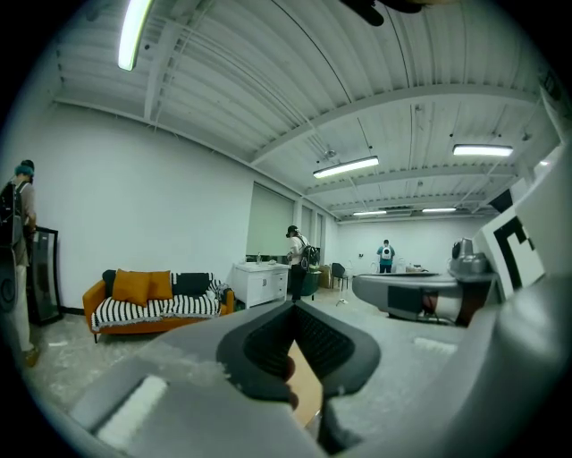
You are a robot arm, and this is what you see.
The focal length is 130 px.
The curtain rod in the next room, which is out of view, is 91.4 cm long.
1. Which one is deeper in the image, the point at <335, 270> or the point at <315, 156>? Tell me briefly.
Looks like the point at <335, 270>.
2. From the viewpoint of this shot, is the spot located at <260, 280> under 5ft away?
no
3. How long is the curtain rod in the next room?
91.4 cm long
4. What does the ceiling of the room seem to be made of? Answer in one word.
Metal
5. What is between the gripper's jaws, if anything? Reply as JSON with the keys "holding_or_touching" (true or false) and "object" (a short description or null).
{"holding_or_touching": true, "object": "flat tan piece"}
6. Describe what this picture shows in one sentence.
A fisheye view past a gripper shows a large white-walled room with an orange sofa, a white cabinet and a few people wearing backpacks.
